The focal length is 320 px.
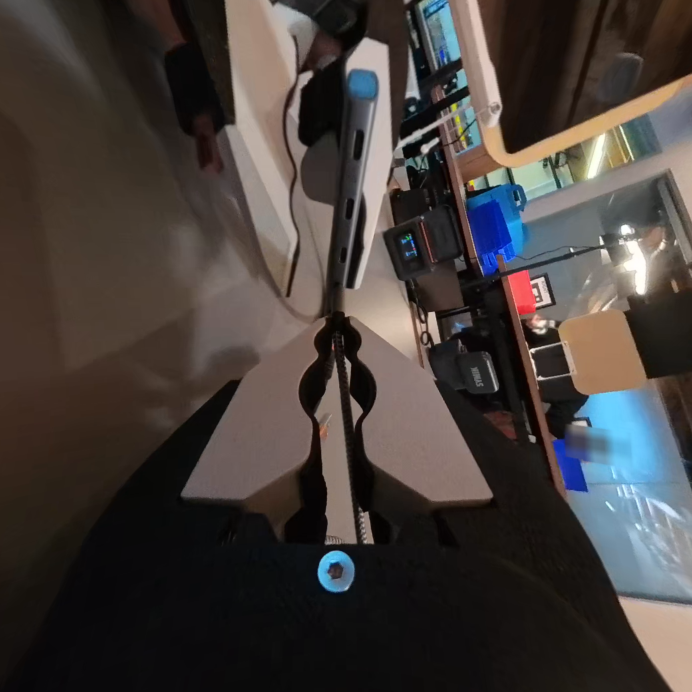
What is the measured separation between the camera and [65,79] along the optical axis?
0.122 metres

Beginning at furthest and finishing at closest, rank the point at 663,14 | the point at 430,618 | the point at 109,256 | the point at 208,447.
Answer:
1. the point at 663,14
2. the point at 109,256
3. the point at 208,447
4. the point at 430,618

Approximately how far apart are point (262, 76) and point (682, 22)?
0.553m

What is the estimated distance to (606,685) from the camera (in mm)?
40

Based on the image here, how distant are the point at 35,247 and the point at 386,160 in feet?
0.454

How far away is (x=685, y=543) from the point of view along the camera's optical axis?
2.781 m

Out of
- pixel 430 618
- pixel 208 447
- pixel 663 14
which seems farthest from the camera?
pixel 663 14

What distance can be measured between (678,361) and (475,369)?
1251mm

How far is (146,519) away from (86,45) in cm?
18.8

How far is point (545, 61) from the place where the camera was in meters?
0.391

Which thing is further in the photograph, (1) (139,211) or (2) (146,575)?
(1) (139,211)

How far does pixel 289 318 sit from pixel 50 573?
15.8cm

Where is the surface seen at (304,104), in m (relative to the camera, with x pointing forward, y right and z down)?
(0.156, -0.021, -0.117)

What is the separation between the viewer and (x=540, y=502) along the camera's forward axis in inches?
2.53

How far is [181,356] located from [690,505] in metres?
4.226

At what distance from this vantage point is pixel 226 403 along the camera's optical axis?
8.7 centimetres

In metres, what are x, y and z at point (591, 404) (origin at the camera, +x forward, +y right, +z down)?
(3.188, 2.384, 0.567)

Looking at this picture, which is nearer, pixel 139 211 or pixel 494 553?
pixel 494 553

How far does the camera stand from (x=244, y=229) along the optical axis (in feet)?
0.637

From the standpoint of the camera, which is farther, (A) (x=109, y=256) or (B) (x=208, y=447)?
(A) (x=109, y=256)

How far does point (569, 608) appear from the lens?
0.049m

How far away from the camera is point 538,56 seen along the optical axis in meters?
0.389

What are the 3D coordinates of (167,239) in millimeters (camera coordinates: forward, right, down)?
(146, -82, -49)
